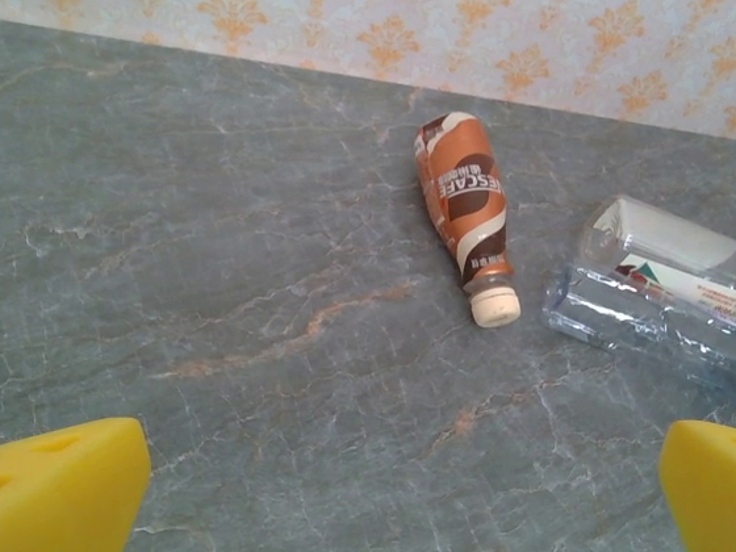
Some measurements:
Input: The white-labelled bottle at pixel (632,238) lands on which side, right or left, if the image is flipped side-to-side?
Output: left
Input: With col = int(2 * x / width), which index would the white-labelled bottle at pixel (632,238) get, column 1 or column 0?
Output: column 1
